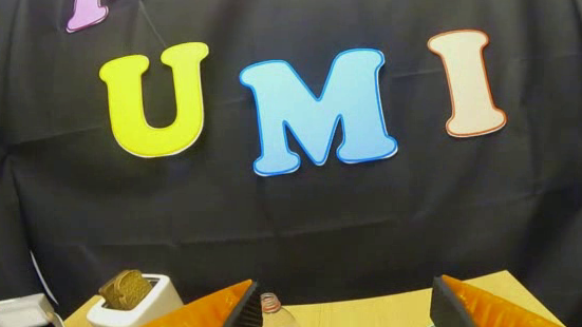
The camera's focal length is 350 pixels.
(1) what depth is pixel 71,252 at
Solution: Pixel 71,252 is at a depth of 83.5 centimeters.
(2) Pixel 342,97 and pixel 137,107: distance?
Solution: The real-world distance between pixel 342,97 and pixel 137,107 is approximately 52.0 centimeters.
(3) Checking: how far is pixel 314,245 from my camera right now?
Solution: From where the picture was taken, pixel 314,245 is about 79.9 centimeters away.
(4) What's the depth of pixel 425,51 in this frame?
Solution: Along the camera's viewing axis, pixel 425,51 is 72.7 centimeters out.
